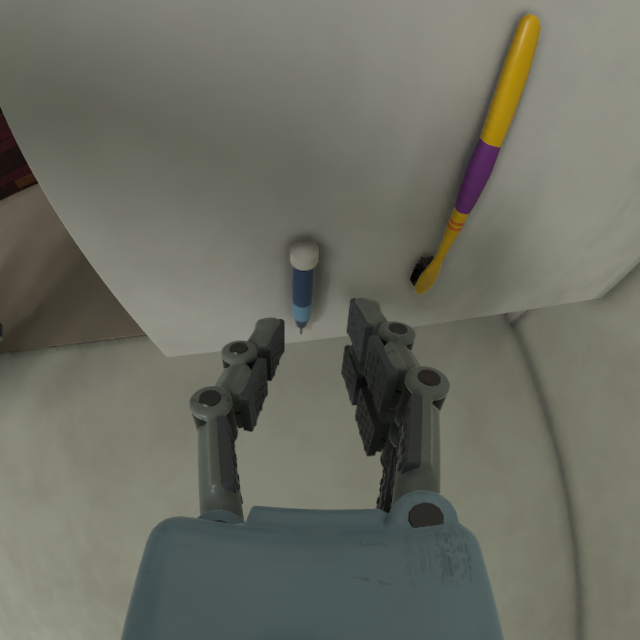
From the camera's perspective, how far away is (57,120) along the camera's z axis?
0.234 feet

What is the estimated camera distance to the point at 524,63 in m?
0.074

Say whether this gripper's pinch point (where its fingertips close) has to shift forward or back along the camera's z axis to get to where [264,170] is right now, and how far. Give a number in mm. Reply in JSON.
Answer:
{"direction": "back", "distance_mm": 22}

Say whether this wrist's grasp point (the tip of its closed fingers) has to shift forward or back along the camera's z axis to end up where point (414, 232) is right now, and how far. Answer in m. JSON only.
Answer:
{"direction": "forward", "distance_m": 0.031}

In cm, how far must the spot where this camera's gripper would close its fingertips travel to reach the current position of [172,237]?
9.3

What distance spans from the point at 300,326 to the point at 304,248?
0.273ft

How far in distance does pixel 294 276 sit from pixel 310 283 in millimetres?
11

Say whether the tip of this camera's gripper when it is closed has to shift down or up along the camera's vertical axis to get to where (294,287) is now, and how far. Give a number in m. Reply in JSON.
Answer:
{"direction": "up", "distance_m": 0.032}

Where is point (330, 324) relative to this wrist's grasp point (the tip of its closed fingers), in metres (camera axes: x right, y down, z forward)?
(0.011, -0.008, 0.118)

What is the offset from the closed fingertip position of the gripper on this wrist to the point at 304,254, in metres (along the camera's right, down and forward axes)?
(-0.006, -0.046, 0.014)

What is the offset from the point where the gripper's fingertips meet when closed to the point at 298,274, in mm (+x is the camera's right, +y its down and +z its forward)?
(-10, -38, 28)

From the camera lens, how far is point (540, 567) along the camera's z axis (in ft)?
1.102

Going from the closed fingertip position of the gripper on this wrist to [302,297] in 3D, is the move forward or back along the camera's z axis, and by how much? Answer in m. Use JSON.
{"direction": "forward", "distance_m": 0.047}

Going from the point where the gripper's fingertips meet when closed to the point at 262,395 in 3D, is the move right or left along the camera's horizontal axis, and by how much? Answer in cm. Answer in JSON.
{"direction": "left", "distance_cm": 2.0}

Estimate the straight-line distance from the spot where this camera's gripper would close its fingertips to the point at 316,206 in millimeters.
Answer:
69

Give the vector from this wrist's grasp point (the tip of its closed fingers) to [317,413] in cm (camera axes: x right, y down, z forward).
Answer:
(-0.2, 13.7, 33.3)

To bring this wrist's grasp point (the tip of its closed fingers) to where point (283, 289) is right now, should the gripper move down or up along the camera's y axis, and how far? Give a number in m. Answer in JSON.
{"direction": "up", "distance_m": 0.032}

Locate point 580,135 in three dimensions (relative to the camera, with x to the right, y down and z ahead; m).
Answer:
(0.152, -0.107, 0.111)

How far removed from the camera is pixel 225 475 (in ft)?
0.237
